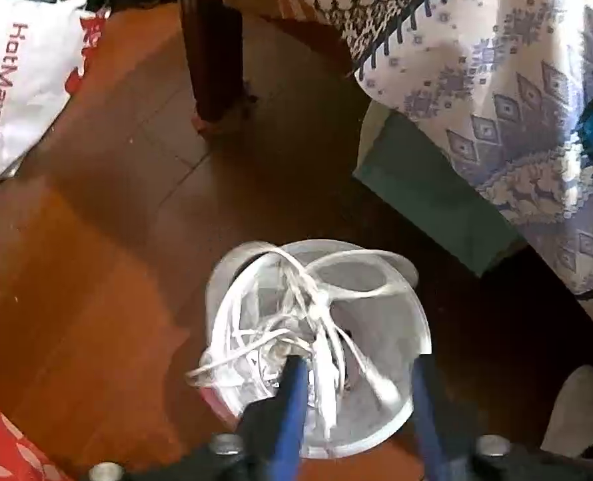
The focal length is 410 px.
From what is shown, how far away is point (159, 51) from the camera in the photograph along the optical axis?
61.2cm

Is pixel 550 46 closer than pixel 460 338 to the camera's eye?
Yes

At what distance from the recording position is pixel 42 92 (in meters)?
0.509

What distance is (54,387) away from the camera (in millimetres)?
456

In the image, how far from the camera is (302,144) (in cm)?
58.1

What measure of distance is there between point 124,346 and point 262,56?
48.1 cm

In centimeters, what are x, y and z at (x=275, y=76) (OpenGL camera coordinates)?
(-3.9, 26.0, -61.2)

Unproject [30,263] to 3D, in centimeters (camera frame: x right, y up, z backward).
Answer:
(-38.8, -2.5, -49.9)

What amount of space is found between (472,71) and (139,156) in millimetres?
496

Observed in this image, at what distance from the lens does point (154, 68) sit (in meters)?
0.601

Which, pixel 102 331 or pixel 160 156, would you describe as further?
pixel 160 156

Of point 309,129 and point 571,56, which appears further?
point 309,129

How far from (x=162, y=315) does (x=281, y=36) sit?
485 millimetres

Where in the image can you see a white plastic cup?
(361, 289)

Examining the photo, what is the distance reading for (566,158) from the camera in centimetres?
18.1

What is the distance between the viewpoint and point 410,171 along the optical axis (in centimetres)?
49.2

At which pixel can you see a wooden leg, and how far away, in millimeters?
(208, 3), 357 millimeters

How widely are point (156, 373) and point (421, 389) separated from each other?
44.9 cm

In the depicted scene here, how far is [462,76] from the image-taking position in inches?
6.93
